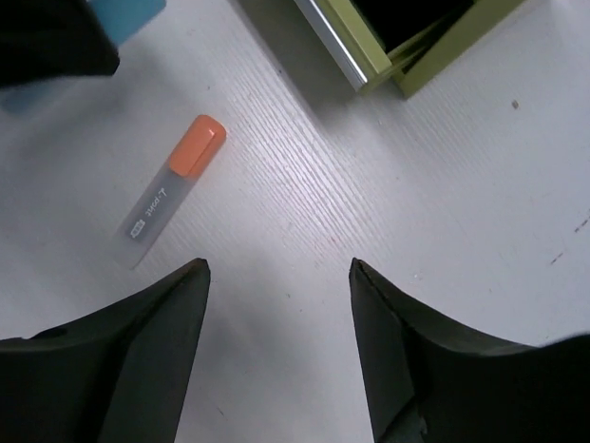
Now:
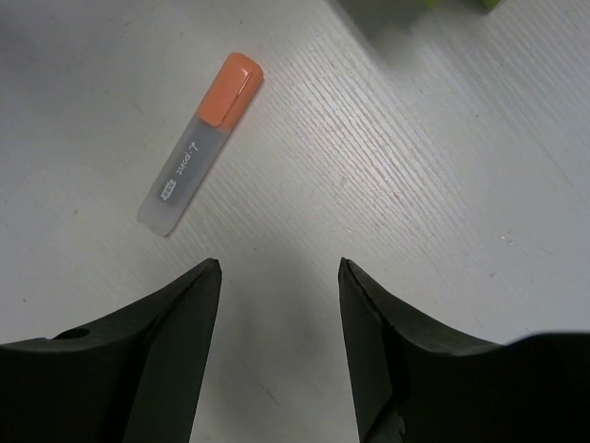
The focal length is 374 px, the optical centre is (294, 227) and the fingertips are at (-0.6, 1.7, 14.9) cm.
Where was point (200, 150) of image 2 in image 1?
[169, 195]
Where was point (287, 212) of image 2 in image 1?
[241, 250]
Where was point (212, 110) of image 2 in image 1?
[181, 162]
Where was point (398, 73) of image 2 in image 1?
[337, 140]
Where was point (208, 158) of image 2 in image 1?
[174, 202]
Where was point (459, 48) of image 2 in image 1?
[384, 124]
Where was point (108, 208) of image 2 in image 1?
[77, 242]
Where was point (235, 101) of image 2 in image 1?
[201, 155]
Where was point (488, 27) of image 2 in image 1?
[407, 110]
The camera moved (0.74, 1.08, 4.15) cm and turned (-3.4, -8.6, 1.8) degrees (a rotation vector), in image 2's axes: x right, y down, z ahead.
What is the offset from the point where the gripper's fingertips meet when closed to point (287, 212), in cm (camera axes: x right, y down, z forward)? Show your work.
Match in image 1: (241, 250)
Lens distortion: small, but the point shifts too little to triangulate reliably
Estimated depth ≈ 23.0 cm
Right of the camera = (x − centre x) × depth / focal length = (287 − 294) × 23.0 / 374 = -0.4 cm
Down from the camera = (y − centre y) × depth / focal length = (212 − 227) × 23.0 / 374 = -0.9 cm
From the fingertips = (right, down, depth) − fingertips = (-0.4, -0.9, 23.0) − (-0.6, 1.7, 14.9) = (0.2, -2.6, 8.1) cm
Between the fingers? no
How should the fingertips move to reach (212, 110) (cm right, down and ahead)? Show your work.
Match in image 1: (181, 162)
Lens distortion: small
Without the rotation = (181, 162) rotated by (3.4, 8.6, -1.8) degrees = (237, 144)
Shift in y = 144 − 110 = 34 px
Pixels from centre = 144 − 227 = -83 px
Depth = (focal length × move down − pixels from centre × move ahead) / shift = (374 × 1.08 − (-83) × 4.15) / 34 = (403.92 − (-344.45)) / 34 = 748.37 / 34 = 22.0 cm
Right of the camera = (x − centre x) × depth / focal length = (212 − 294) × 22.0 / 374 = -4.8 cm
Down from the camera = (y − centre y) × depth / focal length = (110 − 227) × 22.0 / 374 = -6.9 cm
From the fingertips = (right, down, depth) − fingertips = (-4.8, -6.9, 22.0) − (-0.6, 1.7, 14.9) = (-4.2, -8.6, 7.1) cm
Between the fingers? no
